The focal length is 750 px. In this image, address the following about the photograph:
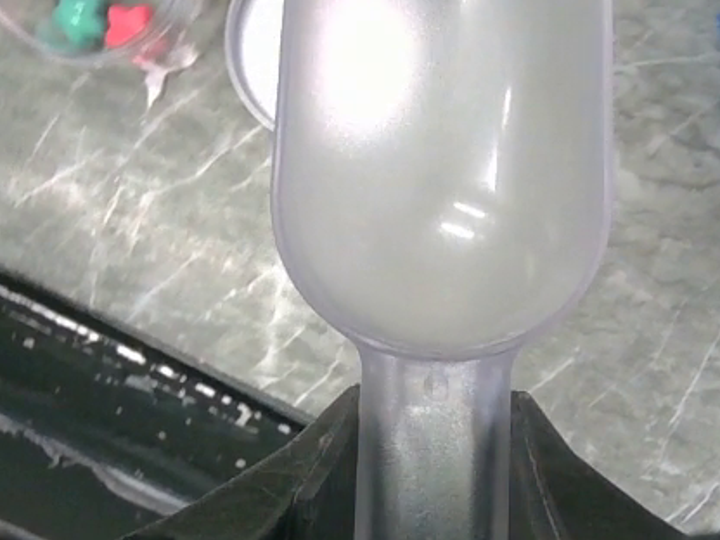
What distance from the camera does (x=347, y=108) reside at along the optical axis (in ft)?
0.404

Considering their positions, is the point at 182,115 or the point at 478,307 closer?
the point at 478,307

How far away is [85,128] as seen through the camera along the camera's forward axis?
368mm

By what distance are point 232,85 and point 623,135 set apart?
7.01 inches

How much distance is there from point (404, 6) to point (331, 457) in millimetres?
71

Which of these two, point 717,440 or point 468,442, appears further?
point 717,440

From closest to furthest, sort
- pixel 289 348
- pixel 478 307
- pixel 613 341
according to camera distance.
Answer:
pixel 478 307 < pixel 613 341 < pixel 289 348

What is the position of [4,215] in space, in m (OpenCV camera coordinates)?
(-0.166, -0.025, 0.382)

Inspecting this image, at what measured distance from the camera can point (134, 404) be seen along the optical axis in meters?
0.389

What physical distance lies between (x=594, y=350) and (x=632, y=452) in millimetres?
57

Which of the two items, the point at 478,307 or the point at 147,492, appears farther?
the point at 147,492

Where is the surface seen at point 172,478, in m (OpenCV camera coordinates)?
(-0.094, 0.107, 0.394)

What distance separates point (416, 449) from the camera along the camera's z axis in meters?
0.119

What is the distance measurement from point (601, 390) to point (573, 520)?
0.960 feet

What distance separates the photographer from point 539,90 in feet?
0.398

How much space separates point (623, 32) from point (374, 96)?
0.243 m

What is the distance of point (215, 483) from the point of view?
393 mm

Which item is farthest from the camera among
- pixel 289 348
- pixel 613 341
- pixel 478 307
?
pixel 289 348

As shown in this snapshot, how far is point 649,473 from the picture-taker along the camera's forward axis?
1.171 feet

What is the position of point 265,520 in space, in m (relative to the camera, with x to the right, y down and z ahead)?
(-0.010, 0.027, 0.082)

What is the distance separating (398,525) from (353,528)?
0.039 feet

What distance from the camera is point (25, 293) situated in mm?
389

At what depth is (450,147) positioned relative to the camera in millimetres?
119
